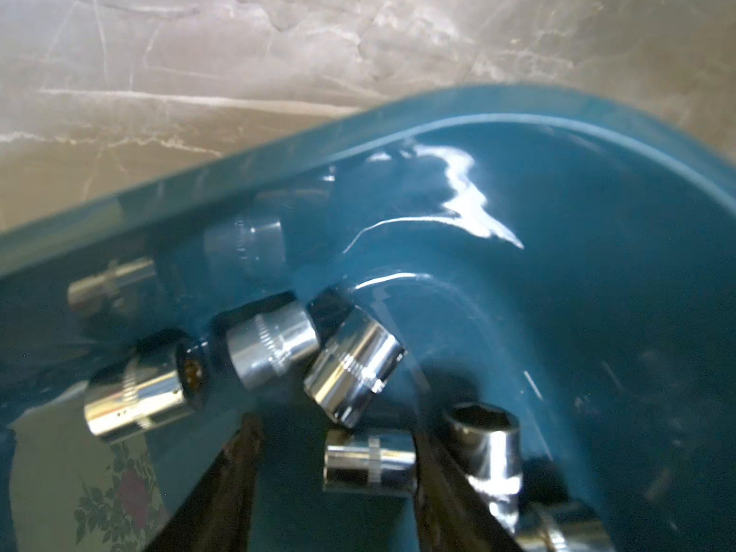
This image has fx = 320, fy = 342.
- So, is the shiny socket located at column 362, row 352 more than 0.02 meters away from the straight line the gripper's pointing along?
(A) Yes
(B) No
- A
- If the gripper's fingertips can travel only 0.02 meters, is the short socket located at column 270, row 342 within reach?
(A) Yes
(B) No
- B
